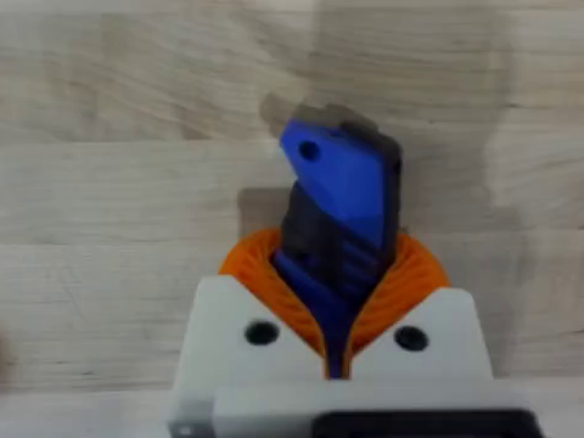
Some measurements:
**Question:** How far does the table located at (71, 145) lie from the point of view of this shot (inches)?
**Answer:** 7.4 inches

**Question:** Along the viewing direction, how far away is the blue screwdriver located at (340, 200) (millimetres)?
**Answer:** 165 millimetres

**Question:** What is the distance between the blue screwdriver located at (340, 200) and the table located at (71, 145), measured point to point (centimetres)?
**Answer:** 11.2 centimetres

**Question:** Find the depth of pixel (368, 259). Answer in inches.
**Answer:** 6.6 inches

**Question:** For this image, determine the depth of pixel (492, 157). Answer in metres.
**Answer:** 0.187 metres

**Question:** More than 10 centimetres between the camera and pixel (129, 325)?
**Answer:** Yes

